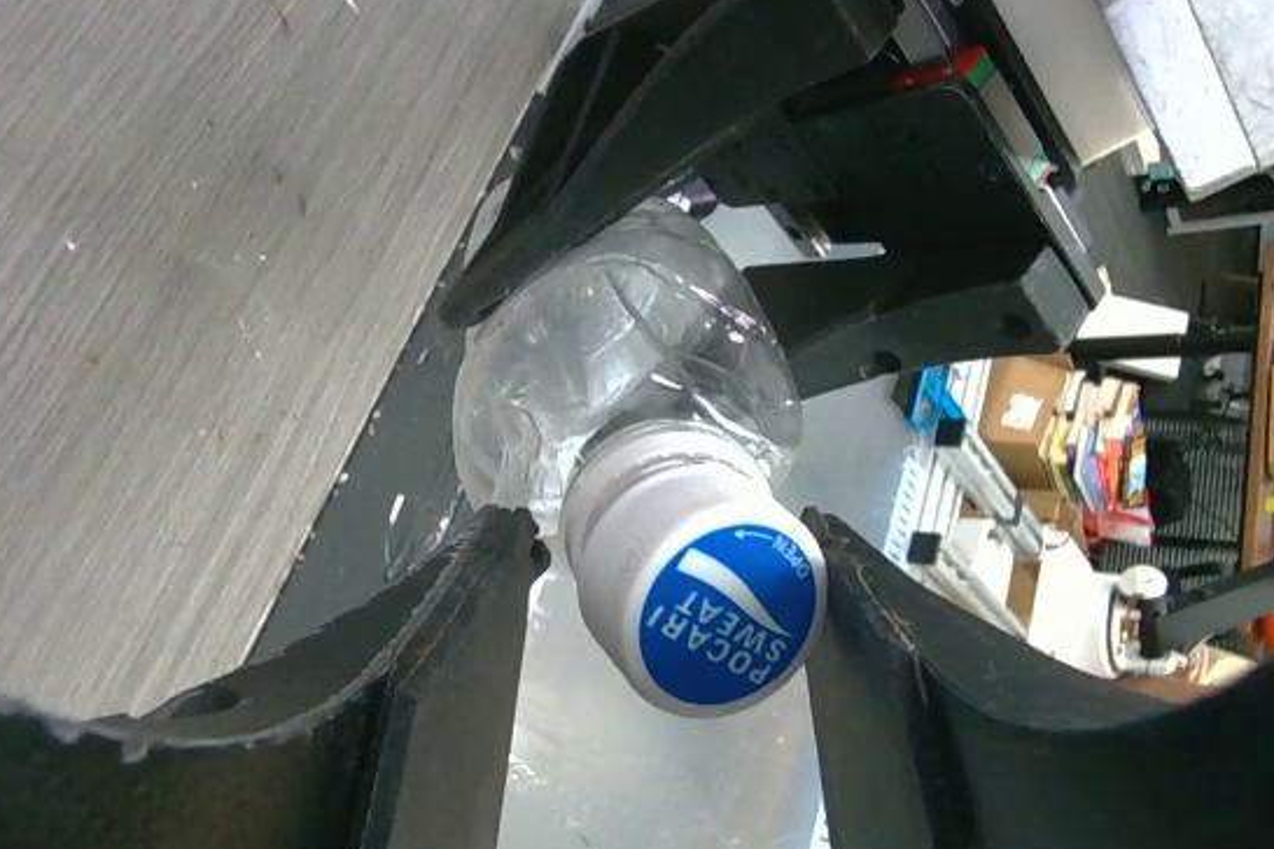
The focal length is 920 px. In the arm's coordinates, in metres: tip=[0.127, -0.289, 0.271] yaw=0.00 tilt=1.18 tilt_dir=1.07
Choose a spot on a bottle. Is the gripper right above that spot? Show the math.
Bottle: pixel (628, 411)
Spot straight below the gripper: (99, 489)
Offset right in the image: about -0.001 m
Offset up in the image: about 0.018 m
Image right, in the arm's axes = (cos(yaw), sin(yaw)) = (cos(0.00), sin(0.00)) = (1.000, 0.000)
Image up, in the arm's axes = (-sin(yaw), cos(yaw)) = (0.000, 1.000)
Move = offset right * image right + offset up * image up = -0.001 * (1.000, 0.000) + 0.018 * (0.000, 1.000) = (-0.001, 0.018) m
Target = tip + move = (0.127, -0.289) + (-0.001, 0.018) = (0.126, -0.271) m
Length of the move = sqrt((-0.001)^2 + 0.018^2) = 0.018 m
Lined up (within 0.02 m)? 0.018 < 0.02, so yes
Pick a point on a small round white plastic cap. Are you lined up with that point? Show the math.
Small round white plastic cap: pixel (696, 572)
Spot straight below the gripper: (99, 489)
Offset right in the image: about -0.026 m (as if seen from straight overhead; perspective puts the point's pixel right of the landing spot)
Offset up in the image: about -0.004 m
Image right, in the arm's axes = (cos(yaw), sin(yaw)) = (cos(0.00), sin(0.00)) = (1.000, 0.000)
Image up, in the arm's axes = (-sin(yaw), cos(yaw)) = (0.000, 1.000)
Move = offset right * image right + offset up * image up = -0.026 * (1.000, 0.000) + (-0.004) * (0.000, 1.000) = (-0.026, -0.004) m
Target = tip + move = (0.127, -0.289) + (-0.026, -0.004) = (0.101, -0.293) m
Length of the move = sqrt((-0.026)^2 + (-0.004)^2) = 0.026 m
Lined up (within 0.02 m)? 0.026 >= 0.02, so no
